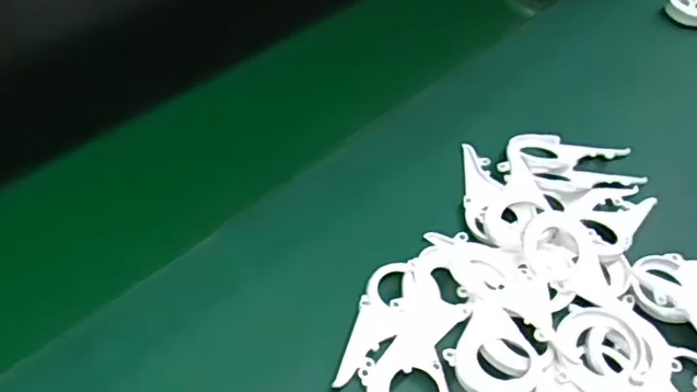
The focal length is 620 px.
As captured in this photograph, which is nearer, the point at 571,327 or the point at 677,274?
the point at 571,327

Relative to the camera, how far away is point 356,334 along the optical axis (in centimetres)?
36.1

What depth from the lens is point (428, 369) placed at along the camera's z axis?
35.1 cm

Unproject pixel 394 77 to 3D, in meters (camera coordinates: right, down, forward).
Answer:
(0.039, -0.103, 0.542)

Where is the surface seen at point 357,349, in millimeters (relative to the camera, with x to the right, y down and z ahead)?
(4, 88, 355)

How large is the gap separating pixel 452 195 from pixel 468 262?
60mm

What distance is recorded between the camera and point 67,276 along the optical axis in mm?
468

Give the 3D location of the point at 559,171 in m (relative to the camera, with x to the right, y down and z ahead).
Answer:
(0.154, -0.018, 0.466)

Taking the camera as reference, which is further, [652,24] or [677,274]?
[652,24]

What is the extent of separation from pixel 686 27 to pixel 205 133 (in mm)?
476

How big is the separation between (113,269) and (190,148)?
11.5 cm

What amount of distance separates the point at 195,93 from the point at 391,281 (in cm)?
24.2

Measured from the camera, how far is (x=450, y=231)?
0.418 metres

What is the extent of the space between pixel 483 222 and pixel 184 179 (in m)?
0.236

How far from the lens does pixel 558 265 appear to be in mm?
397

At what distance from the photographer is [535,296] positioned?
0.384 meters

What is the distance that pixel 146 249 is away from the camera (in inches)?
19.27

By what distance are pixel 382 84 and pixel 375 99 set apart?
0.077 ft

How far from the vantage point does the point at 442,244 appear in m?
0.408

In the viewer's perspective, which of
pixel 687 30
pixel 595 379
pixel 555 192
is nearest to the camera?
pixel 595 379

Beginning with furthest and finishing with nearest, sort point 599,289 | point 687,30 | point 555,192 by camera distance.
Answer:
point 687,30, point 555,192, point 599,289

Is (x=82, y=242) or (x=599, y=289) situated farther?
(x=82, y=242)

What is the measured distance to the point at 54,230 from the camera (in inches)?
18.29
